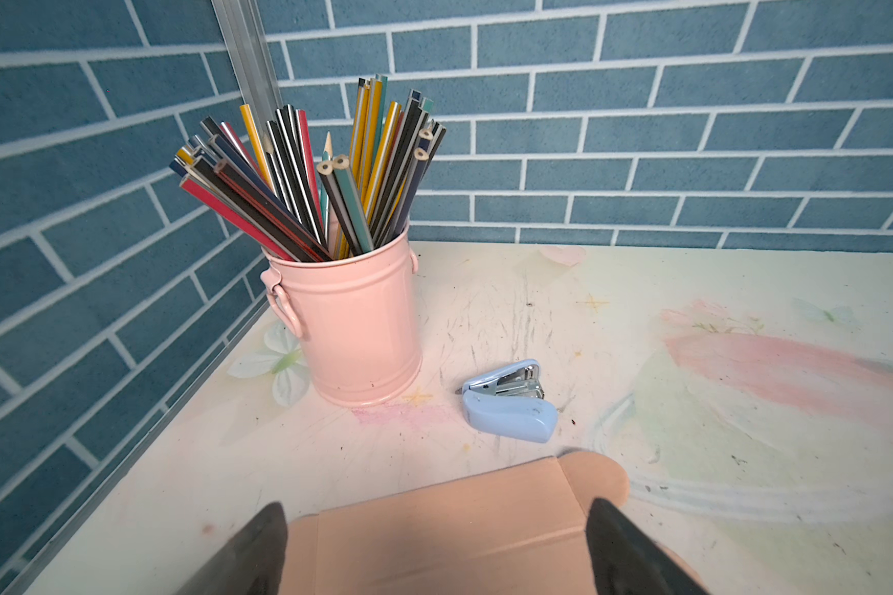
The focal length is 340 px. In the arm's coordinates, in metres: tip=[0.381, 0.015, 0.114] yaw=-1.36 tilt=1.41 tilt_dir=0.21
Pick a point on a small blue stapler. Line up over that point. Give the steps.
Small blue stapler: pixel (509, 401)
Going straight down, the gripper lands: below the picture
Error right in the picture ≈ 0.049 m
Error up in the picture ≈ 0.104 m
Picture right, in the arm's axes = (cos(yaw), sin(yaw)) = (cos(-1.36), sin(-1.36)) = (0.209, -0.978)
Picture up, in the arm's axes = (-sin(yaw), cos(yaw)) = (0.978, 0.209)
Move = error right * picture right + error up * picture up = 0.049 * (0.209, -0.978) + 0.104 * (0.978, 0.209) = (0.112, -0.026) m
Target = tip + move = (0.381, 0.015) + (0.112, -0.026) = (0.493, -0.011) m
Length of the move = sqrt(0.112^2 + (-0.026)^2) = 0.115 m
Already lined up (within 0.02 m)? 0.115 >= 0.02, so no
